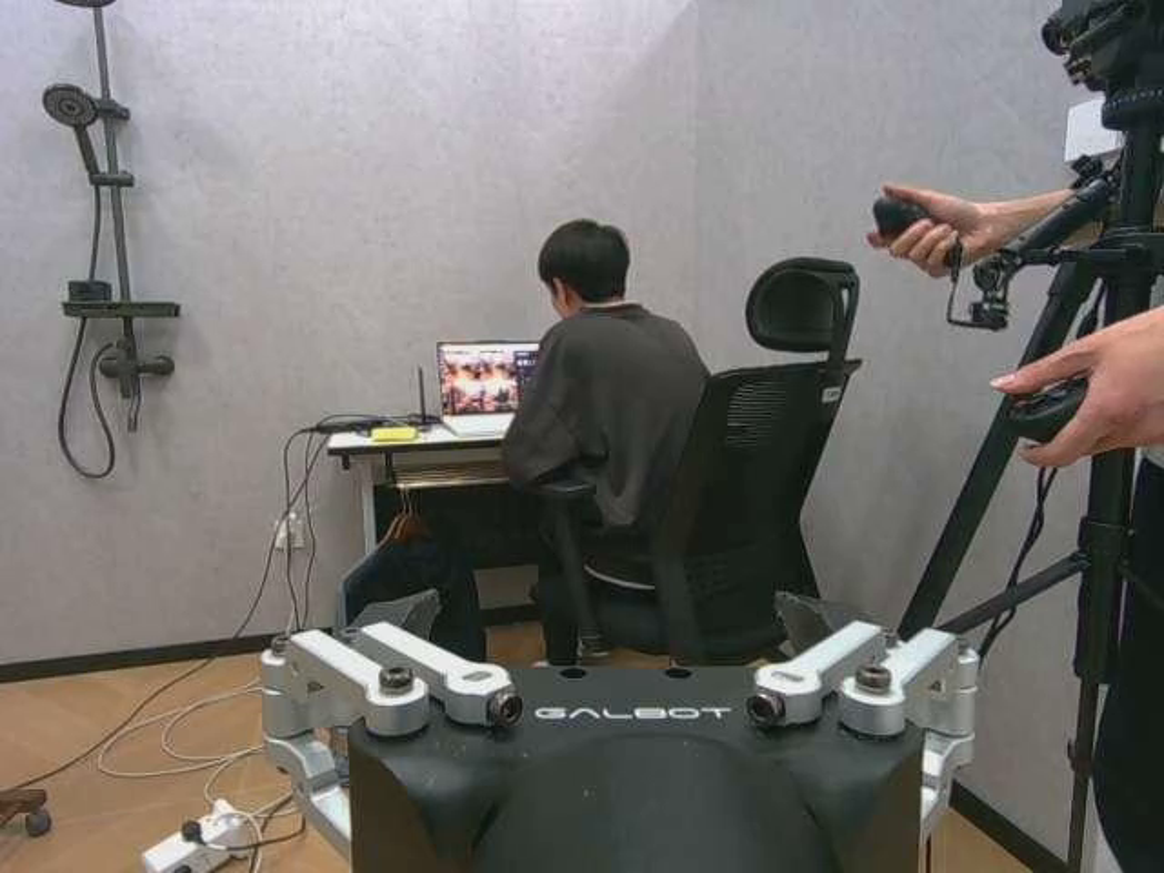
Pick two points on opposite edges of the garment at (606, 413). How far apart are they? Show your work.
Actual size ≈ 39.0 cm
Endpoints: (582, 478), (645, 310)
Apparent size = √((645 − 582)² + (478 − 310)²) = 179 px
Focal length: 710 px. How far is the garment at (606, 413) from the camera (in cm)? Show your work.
Depth = focal length × actual size / apparent size = 710 × 39.0 / 179 = 154.7 cm
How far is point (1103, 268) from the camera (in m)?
0.618
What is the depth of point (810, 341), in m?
1.147
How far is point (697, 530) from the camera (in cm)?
129.1
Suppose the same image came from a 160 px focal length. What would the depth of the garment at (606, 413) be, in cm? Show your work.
Depth = focal length × actual size / apparent size = 160 × 39.0 / 179 = 34.9 cm
